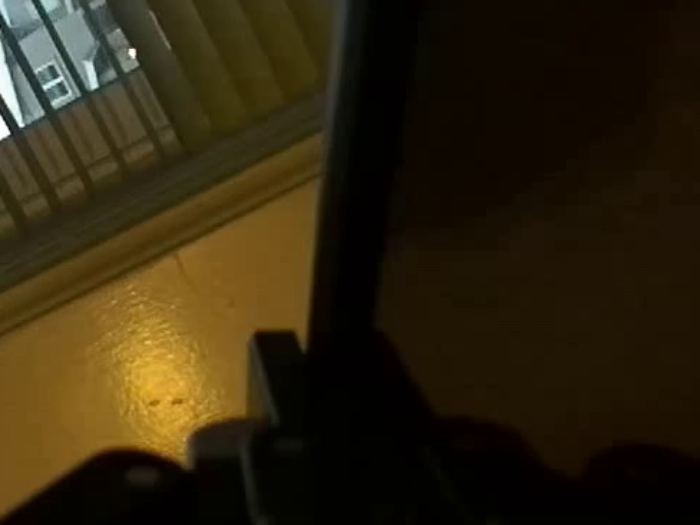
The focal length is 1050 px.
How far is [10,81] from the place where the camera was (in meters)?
0.480

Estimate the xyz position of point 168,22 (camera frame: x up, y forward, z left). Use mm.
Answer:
(113, 488, 85)

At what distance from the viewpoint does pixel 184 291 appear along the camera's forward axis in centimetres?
49.1

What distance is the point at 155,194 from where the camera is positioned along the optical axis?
0.499 meters

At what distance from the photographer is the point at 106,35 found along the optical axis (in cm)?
48.4

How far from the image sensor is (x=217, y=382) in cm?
49.8

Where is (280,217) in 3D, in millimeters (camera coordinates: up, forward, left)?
(21, 493, 33)

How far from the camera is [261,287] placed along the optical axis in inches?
19.48

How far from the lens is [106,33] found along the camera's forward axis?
483mm

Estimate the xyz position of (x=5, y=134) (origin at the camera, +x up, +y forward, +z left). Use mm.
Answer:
(62, 487, 165)

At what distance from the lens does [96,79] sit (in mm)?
488

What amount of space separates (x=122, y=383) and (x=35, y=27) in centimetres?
17.4

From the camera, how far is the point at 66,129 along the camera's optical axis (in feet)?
1.618
